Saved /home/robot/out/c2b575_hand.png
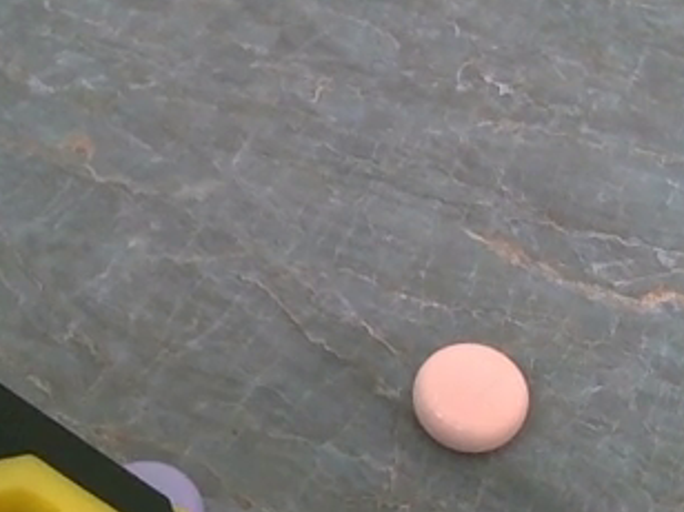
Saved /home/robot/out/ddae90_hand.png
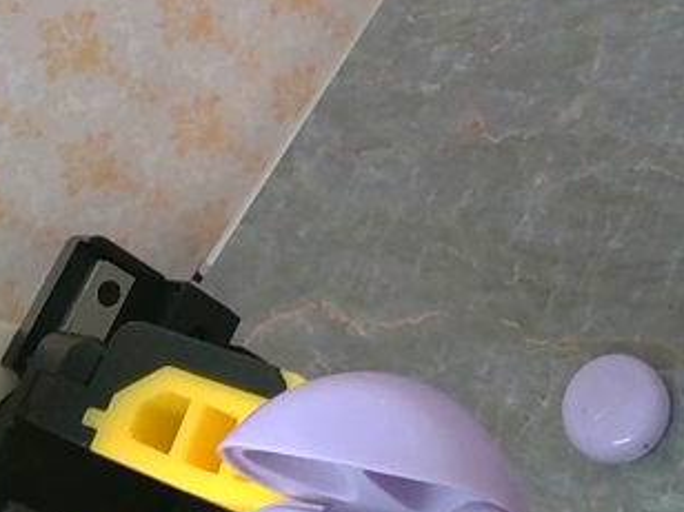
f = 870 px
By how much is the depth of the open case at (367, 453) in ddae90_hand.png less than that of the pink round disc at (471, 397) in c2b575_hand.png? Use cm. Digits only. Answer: 25.1
